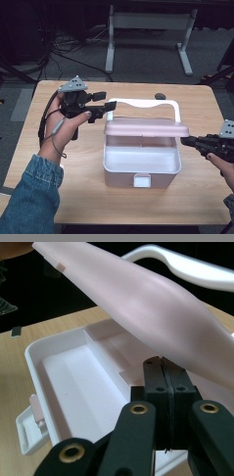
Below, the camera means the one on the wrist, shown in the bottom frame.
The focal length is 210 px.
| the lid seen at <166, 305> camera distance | 7.9 cm. |
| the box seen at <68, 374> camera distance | 26.7 cm. |
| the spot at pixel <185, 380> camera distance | 8.2 cm. |
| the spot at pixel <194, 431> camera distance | 6.4 cm. |
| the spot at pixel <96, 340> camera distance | 31.0 cm. |
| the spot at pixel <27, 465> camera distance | 29.4 cm. |
